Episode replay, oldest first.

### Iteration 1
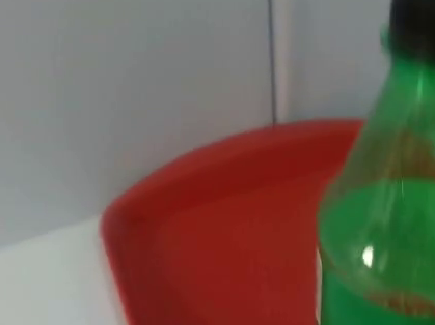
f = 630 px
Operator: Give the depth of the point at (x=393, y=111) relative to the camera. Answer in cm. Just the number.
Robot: 17.2
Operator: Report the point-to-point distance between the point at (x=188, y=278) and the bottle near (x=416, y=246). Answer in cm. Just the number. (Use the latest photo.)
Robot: 24.4

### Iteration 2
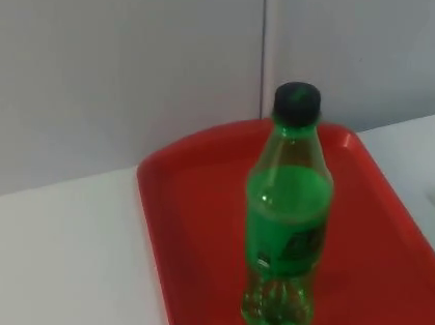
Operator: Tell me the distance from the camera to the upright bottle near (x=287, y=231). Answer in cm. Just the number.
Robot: 43.6
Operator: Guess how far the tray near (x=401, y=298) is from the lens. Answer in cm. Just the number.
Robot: 56.9
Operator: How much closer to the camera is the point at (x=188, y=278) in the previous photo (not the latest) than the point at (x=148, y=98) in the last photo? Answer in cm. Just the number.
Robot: 25.3
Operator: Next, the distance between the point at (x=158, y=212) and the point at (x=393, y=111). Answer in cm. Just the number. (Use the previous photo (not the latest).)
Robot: 29.7
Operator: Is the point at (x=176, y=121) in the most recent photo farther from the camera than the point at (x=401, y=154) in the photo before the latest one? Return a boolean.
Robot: true
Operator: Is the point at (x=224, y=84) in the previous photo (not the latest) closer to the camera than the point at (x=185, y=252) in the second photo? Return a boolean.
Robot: true
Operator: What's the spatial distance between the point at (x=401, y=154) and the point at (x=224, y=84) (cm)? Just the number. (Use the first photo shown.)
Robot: 28.0
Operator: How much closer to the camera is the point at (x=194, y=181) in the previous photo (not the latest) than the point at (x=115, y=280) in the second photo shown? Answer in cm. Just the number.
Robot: 13.8
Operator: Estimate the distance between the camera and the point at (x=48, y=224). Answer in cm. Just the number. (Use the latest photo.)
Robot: 64.9
